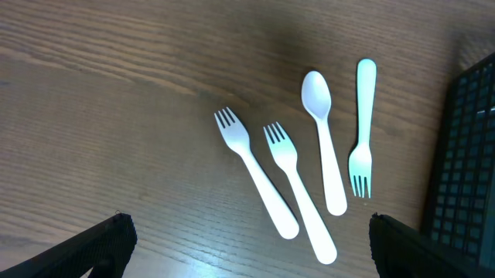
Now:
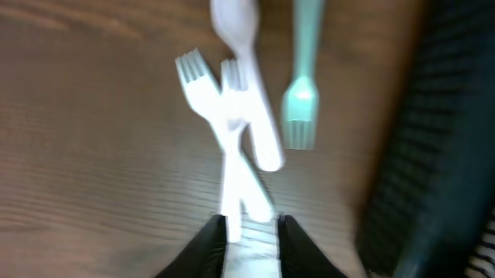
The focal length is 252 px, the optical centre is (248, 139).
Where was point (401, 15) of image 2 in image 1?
[426, 109]
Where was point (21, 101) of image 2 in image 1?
[148, 142]
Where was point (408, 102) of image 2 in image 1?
[440, 167]
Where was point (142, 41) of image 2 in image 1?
[249, 108]
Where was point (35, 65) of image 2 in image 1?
[167, 117]
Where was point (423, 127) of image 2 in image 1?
[458, 182]
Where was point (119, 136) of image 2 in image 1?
[218, 175]
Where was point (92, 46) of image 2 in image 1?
[212, 108]
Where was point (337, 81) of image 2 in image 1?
[386, 149]
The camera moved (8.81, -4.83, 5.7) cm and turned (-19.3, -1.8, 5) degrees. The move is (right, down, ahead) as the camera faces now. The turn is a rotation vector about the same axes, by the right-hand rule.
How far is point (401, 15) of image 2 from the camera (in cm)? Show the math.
In image 1: (426, 109)
Lens distortion: small
With the camera's turn undone = (426, 109) rotated by (19.3, 1.8, -5) degrees = (453, -5)
Shift in x = 453 - 401 = 52 px
Pixels from centre = 453 - 248 = 205 px
Depth = (focal length · move right - pixels from centre · move ahead) / shift = (252 · 8.81 - 205 · 5.7) / 52 = (2220.12 - 1168.5) / 52 = 1051.62 / 52 = 20.2 cm
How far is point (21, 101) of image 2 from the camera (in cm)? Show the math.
In image 1: (148, 142)
Lens distortion: small
With the camera's turn undone = (148, 142) rotated by (19.3, 1.8, -5) degrees = (149, 64)
Shift in x = 149 - 21 = 128 px
Pixels from centre = 149 - 248 = -99 px
Depth = (focal length · move right - pixels from centre · move ahead) / shift = (252 · 8.81 - (-99) · 5.7) / 128 = (2220.12 - (-564.3)) / 128 = 2784.42 / 128 = 21.8 cm
